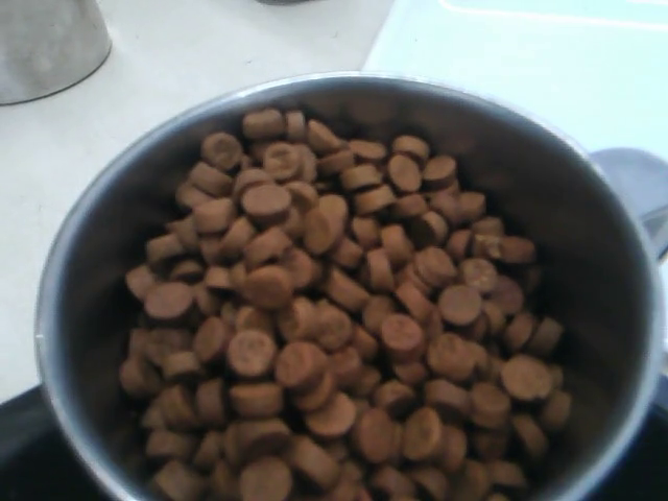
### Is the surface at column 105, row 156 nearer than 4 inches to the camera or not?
no

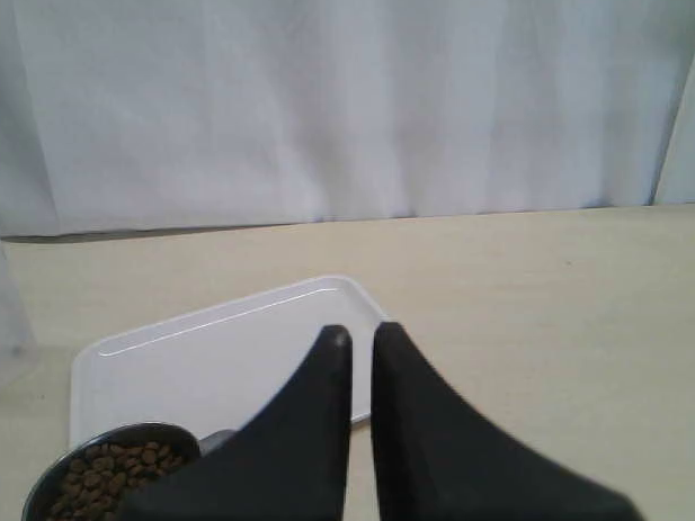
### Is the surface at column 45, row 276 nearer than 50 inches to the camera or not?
yes

